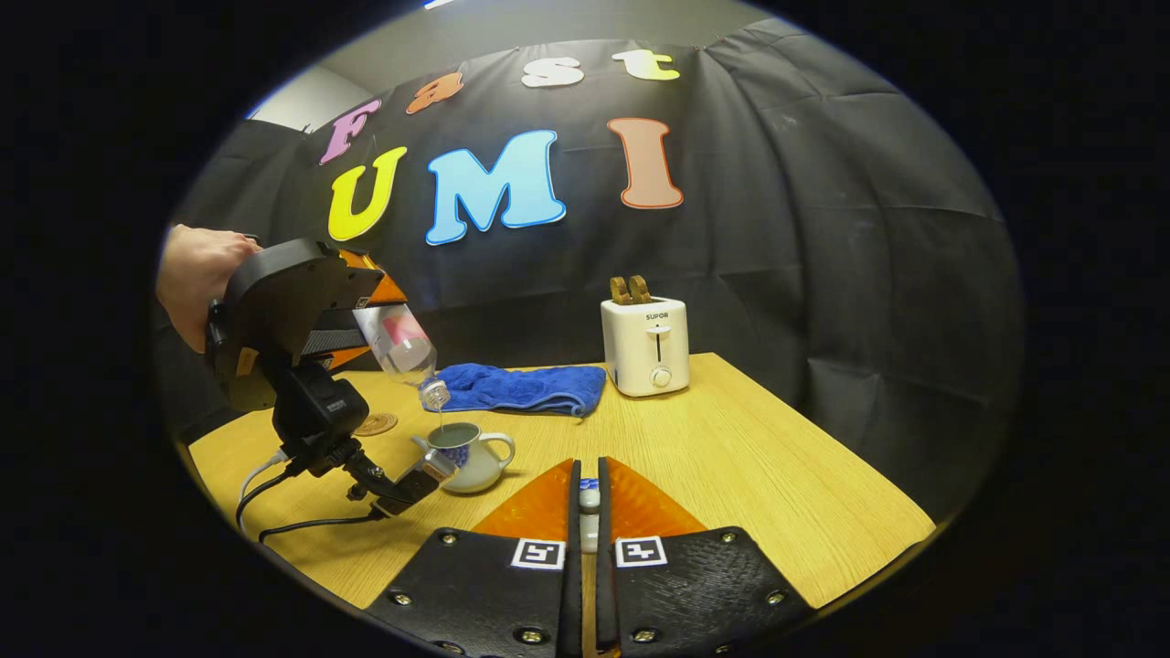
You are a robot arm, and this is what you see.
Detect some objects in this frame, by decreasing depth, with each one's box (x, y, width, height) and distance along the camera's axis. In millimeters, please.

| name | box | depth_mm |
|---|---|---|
| colorful wall letter | [607, 118, 76, 91] | 594 |
| colorful wall letter | [426, 130, 140, 116] | 581 |
| white toaster | [601, 297, 88, 100] | 438 |
| blue towel | [437, 364, 170, 54] | 431 |
| round wooden coaster | [354, 413, 43, 24] | 381 |

